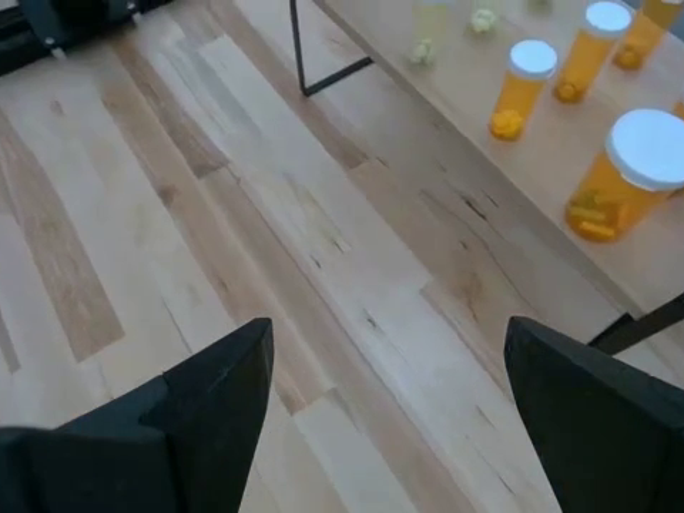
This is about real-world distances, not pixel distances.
The vector from the spot at pixel (200,289) to the spot at pixel (332,59) has a length of 0.325 m.
Looking at the spot at pixel (356,451) and the spot at pixel (2,56), the one further back is the spot at pixel (2,56).
From the viewpoint, the spot at pixel (200,289) is farther than the spot at pixel (495,69) by approximately 0.092 m.
The range from the camera to the spot at pixel (664,411) is 0.062 m.
A string stretched from the spot at pixel (516,441) to the spot at pixel (495,69) would measure 0.290 m.
